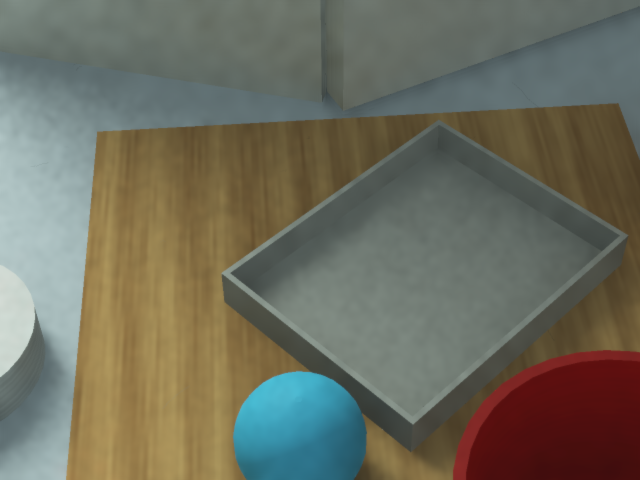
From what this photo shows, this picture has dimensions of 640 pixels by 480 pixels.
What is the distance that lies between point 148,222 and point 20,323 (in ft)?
0.243

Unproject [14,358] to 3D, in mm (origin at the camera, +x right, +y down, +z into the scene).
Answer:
(-97, 38, 379)

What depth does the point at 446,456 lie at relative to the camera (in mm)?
373

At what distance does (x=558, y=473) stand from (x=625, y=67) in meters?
0.241

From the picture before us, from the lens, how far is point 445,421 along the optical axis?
1.253 feet

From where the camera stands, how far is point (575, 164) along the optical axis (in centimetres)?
46.4

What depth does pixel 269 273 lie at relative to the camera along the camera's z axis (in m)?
0.423

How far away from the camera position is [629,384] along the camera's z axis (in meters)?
0.300

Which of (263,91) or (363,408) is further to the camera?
(263,91)

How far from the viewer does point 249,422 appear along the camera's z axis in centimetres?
34.2

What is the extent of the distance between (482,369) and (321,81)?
157 millimetres

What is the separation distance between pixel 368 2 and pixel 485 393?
158 mm

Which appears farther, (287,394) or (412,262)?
(412,262)

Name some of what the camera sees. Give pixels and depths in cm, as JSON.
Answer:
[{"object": "ball", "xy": [300, 430], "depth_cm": 33.5}]

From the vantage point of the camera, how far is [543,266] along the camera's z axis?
0.424m

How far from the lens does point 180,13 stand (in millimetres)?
479

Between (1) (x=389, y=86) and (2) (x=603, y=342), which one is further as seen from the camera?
(1) (x=389, y=86)

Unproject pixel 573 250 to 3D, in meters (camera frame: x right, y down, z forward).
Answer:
(0.092, 0.004, 0.429)
